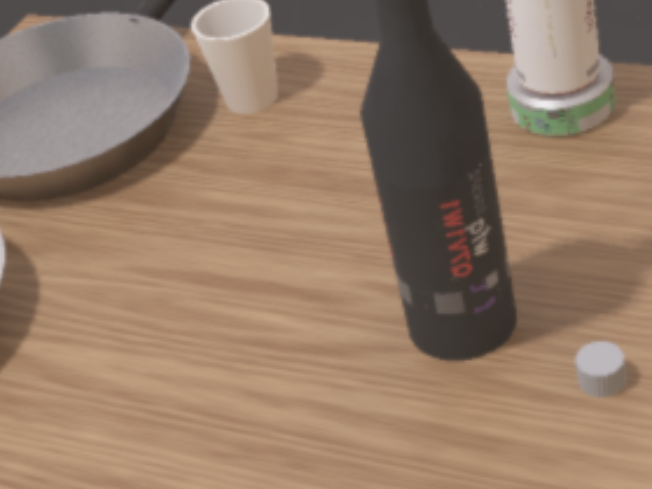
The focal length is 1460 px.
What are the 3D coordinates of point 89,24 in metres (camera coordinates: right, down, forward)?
(-0.217, -0.203, 1.345)

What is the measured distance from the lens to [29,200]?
1.213 m

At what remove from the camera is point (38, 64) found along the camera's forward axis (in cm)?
135.1

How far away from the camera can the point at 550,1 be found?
3.497ft

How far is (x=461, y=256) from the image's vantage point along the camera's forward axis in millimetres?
920

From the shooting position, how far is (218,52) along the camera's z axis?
3.956ft

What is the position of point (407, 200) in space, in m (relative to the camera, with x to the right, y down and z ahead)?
(0.050, -0.027, 0.894)

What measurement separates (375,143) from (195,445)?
0.241 metres

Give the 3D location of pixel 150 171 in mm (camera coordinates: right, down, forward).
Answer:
(-145, -60, 1215)

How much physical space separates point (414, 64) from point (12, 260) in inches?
17.60

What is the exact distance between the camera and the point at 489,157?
0.902m

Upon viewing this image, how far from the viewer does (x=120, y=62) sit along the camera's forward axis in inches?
52.84

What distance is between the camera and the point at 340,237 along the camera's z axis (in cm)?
110.2

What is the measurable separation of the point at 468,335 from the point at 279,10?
6.498 feet

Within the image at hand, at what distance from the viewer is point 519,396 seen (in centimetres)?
94.4
